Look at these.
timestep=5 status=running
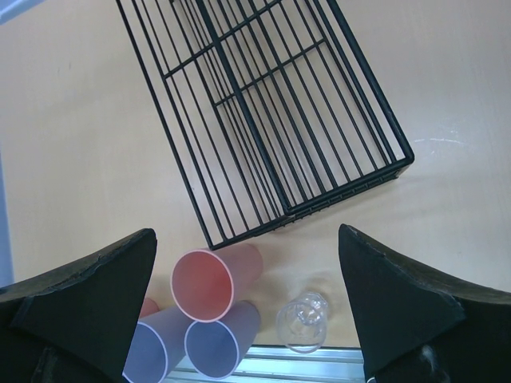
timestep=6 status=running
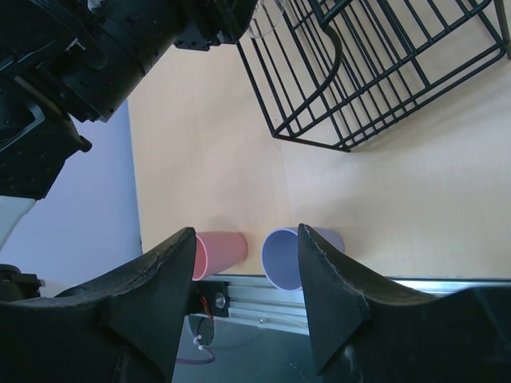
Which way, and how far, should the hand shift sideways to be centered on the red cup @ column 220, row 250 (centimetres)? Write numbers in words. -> left five centimetres
